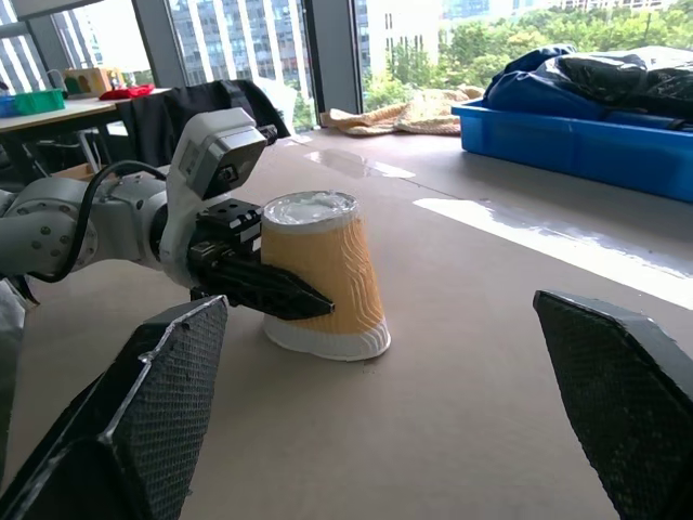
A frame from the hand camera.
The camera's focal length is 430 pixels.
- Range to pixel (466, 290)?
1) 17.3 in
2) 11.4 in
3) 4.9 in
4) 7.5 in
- 2
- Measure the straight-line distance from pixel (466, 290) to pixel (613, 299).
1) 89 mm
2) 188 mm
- 1
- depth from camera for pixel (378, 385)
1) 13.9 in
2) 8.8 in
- 2
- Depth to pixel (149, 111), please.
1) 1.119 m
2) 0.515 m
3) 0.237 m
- 1
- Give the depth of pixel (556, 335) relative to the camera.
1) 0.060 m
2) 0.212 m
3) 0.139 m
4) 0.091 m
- 4
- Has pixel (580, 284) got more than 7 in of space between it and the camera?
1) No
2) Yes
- 2
